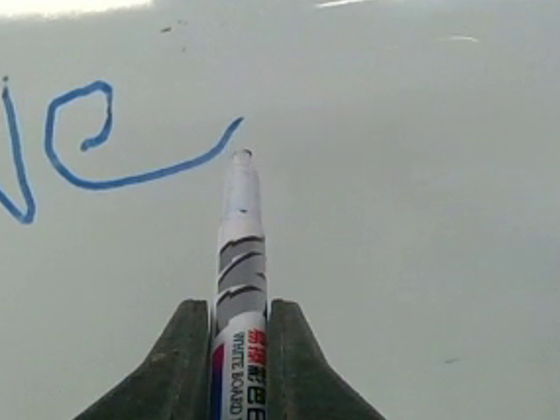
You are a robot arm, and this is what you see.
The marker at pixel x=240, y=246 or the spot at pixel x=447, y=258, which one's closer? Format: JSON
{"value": "marker at pixel x=240, y=246"}
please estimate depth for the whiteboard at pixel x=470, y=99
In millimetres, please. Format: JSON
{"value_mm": 266}
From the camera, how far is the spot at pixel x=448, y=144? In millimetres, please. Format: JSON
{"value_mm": 268}
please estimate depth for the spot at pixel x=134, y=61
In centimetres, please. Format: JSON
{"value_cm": 28}
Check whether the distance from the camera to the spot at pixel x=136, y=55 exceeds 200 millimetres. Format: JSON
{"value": true}
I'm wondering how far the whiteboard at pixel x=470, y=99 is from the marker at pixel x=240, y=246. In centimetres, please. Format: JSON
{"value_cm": 14}
